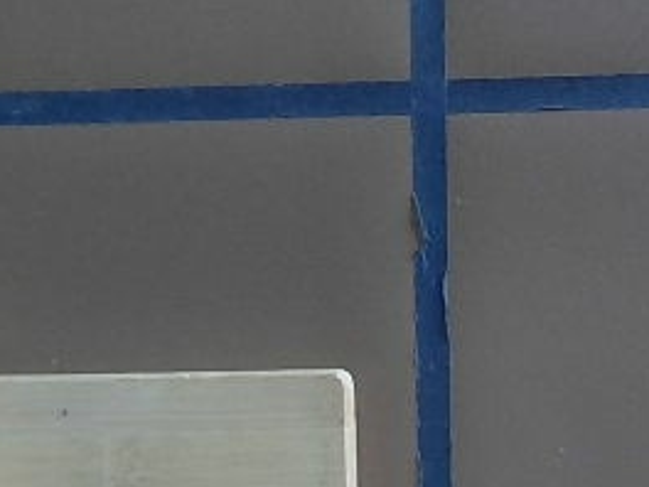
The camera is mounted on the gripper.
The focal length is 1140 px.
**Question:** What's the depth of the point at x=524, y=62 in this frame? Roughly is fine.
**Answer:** 33 cm

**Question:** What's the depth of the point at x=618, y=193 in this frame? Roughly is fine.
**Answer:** 33 cm

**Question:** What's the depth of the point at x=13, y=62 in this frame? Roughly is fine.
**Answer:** 36 cm

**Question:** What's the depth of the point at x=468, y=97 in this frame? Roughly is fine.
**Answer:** 34 cm

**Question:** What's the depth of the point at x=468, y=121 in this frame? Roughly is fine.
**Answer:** 34 cm

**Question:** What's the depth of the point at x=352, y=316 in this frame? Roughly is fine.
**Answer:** 34 cm

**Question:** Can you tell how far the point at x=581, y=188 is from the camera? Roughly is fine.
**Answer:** 33 cm

